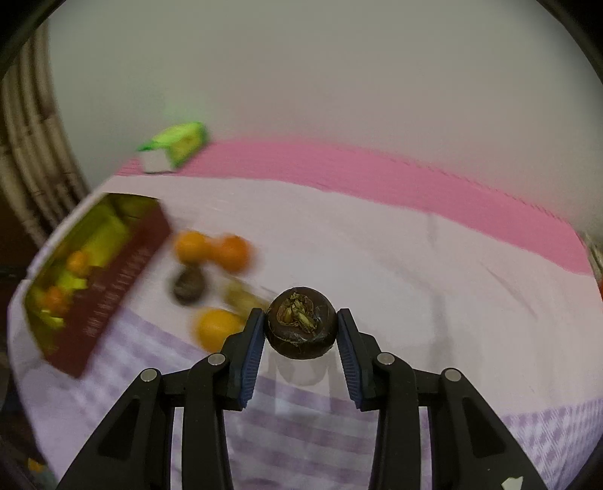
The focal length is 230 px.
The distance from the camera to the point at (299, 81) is 32.4 centimeters.
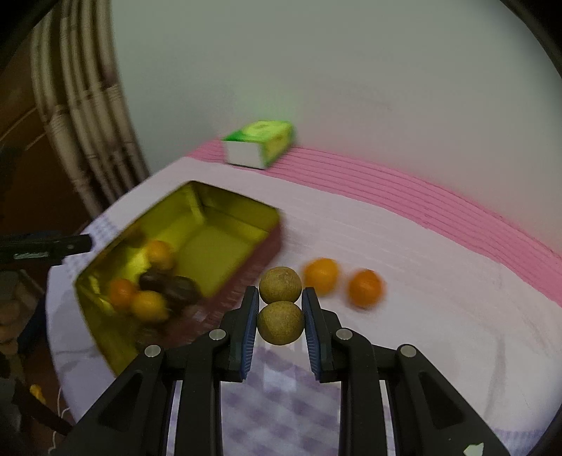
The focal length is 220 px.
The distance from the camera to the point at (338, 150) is 43.0 centimeters.
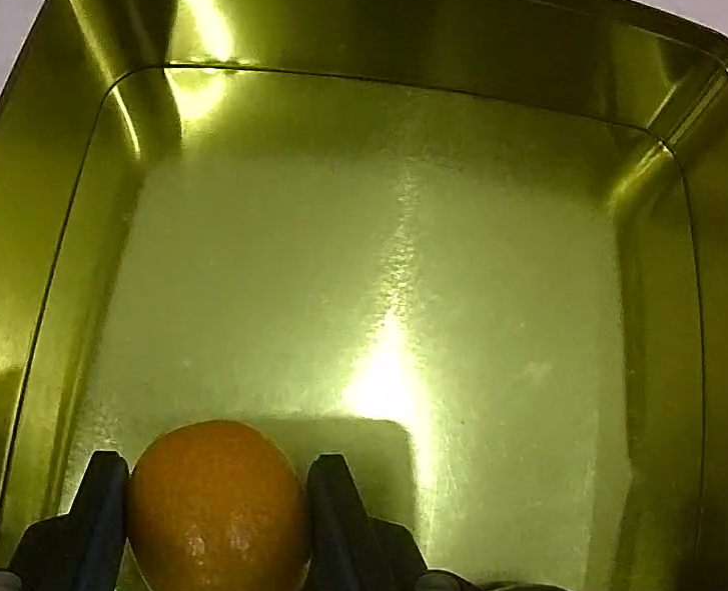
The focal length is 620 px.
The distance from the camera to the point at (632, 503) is 13.7 centimeters.
